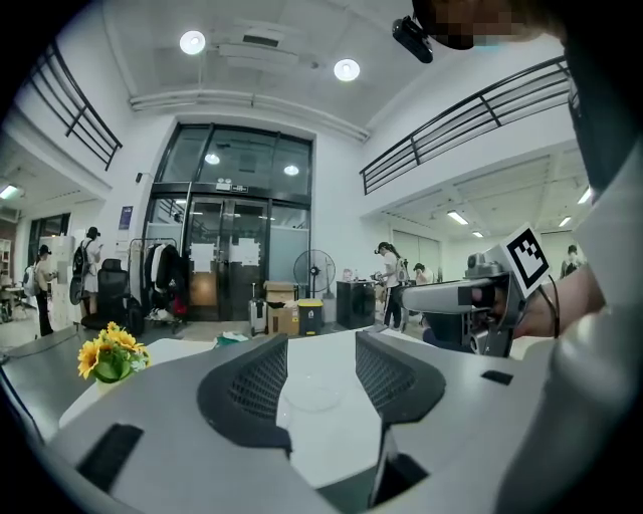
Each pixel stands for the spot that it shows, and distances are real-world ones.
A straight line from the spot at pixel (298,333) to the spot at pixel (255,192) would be 2.83 metres long.
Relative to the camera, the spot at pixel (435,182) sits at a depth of 1.85 metres.
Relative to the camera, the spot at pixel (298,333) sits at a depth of 2.25 metres.
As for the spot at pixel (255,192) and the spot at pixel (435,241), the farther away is the spot at pixel (435,241).
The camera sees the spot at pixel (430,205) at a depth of 2.98 metres.
